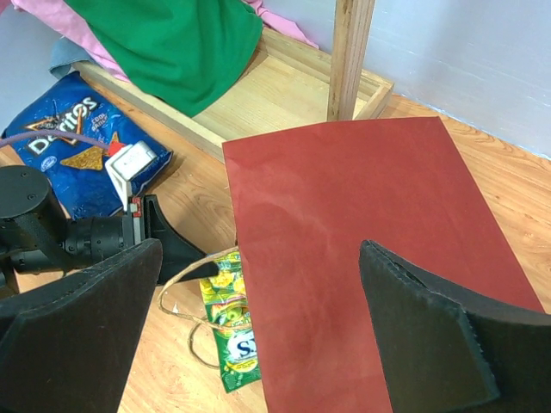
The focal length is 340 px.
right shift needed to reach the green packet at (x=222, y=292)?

Nope

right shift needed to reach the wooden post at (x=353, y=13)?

Yep

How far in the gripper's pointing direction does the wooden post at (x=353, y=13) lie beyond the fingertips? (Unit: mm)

229 mm more.

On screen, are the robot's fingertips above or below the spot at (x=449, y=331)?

In the image, the robot's fingertips are above the spot at (x=449, y=331).

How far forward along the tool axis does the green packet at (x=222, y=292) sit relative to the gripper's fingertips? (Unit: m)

Approximately 0.101 m.

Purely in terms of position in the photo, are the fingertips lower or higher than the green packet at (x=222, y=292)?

In the photo, the fingertips appear higher than the green packet at (x=222, y=292).

